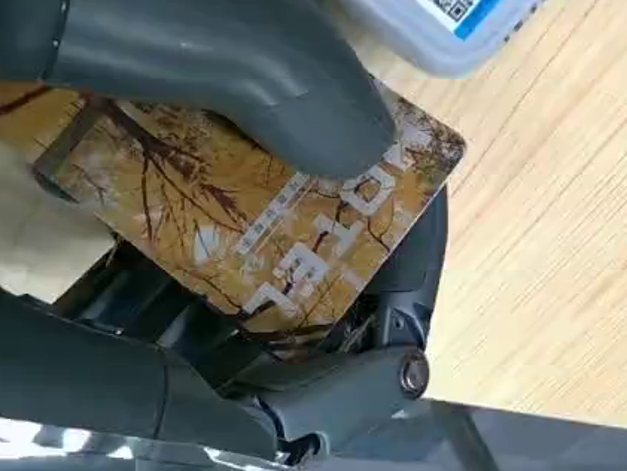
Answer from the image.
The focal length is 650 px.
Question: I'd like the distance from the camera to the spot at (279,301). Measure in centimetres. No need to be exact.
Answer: 12 centimetres

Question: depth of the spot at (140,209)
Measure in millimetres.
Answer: 117 millimetres

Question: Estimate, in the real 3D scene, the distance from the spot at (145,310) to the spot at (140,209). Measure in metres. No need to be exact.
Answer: 0.03 metres

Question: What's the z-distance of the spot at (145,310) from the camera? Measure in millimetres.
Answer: 136 millimetres

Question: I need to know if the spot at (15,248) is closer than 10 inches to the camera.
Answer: yes

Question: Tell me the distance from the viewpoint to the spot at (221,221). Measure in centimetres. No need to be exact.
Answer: 12 centimetres

